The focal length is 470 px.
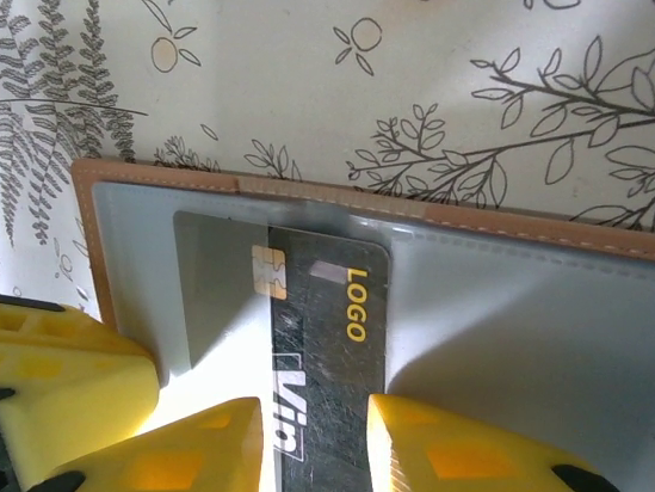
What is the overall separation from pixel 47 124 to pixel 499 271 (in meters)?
0.136

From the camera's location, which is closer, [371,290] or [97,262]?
[371,290]

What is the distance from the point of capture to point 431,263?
8.7 centimetres

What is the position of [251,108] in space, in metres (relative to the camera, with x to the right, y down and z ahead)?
(-0.017, -0.030, 0.100)

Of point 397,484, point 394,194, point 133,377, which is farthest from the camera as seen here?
point 133,377

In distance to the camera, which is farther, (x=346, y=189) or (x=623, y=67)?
(x=346, y=189)

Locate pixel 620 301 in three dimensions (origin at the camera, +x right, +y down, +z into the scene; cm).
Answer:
(4.6, 0.9, 7.4)

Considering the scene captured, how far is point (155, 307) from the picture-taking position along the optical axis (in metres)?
0.128

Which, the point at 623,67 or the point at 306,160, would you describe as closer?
the point at 623,67

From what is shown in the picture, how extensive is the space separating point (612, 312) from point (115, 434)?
0.370 ft

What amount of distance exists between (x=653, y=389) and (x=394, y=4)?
7.6 cm

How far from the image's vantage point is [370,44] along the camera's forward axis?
83mm

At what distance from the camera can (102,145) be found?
0.129 meters

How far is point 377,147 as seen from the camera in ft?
0.290

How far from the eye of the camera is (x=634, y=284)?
7.3cm

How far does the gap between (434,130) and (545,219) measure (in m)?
0.024

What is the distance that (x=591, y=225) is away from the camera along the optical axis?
7.4cm

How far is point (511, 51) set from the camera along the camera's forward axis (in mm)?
73

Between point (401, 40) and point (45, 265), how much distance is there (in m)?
0.149

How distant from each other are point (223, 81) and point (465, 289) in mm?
67

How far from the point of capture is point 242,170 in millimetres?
106

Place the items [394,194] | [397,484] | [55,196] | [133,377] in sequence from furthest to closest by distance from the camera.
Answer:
[55,196] > [133,377] > [394,194] > [397,484]

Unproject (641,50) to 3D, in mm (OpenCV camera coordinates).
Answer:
(43, -27, 65)
